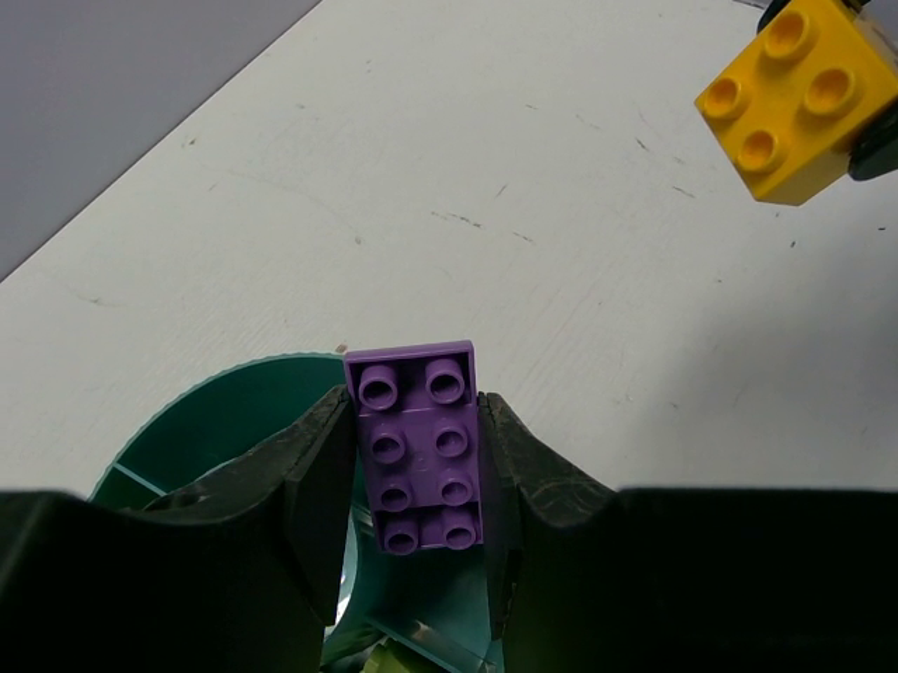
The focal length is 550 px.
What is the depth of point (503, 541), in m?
0.10
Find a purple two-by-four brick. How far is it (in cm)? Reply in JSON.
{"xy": [413, 393], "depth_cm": 13.8}
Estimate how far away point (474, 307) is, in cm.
31.6
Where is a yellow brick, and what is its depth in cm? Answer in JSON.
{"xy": [787, 111], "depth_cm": 11.5}
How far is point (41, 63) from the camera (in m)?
0.32
